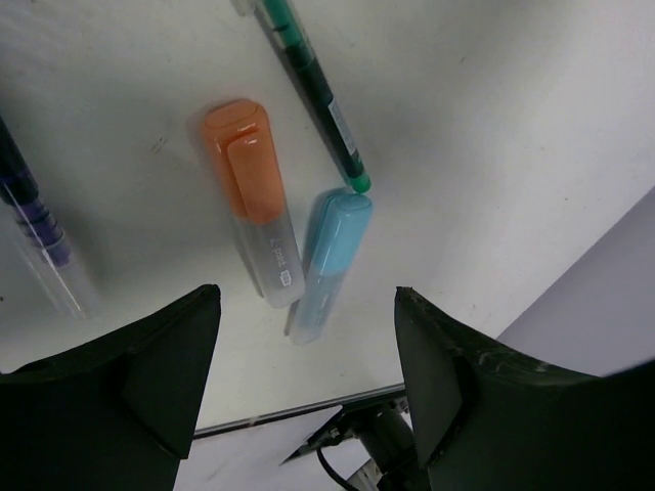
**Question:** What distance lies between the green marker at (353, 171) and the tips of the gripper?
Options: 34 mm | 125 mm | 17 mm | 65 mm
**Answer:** 65 mm

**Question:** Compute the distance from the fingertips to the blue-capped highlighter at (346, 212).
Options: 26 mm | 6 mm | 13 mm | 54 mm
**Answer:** 54 mm

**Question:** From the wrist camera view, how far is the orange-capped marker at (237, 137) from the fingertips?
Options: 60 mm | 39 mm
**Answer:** 60 mm

